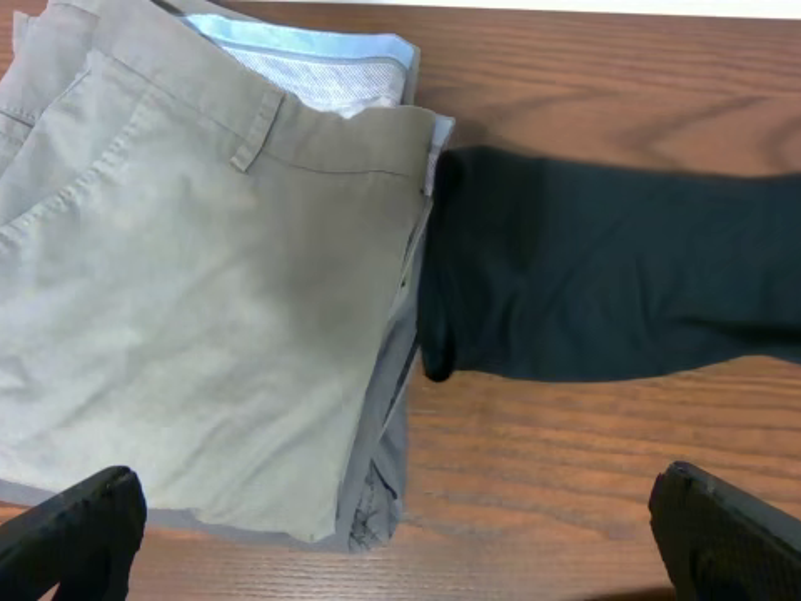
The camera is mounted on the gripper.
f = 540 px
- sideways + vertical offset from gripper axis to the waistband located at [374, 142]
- 13 mm to the left; 22 mm up.
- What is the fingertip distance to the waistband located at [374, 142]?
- 220 mm.
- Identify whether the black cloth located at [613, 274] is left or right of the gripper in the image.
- Right.
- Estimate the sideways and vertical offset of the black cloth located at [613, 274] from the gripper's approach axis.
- 135 mm to the right; 63 mm down.
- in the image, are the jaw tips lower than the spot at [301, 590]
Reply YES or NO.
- NO.
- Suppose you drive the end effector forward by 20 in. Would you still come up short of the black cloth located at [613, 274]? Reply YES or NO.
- NO.
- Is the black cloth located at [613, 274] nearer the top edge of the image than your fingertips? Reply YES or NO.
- YES.
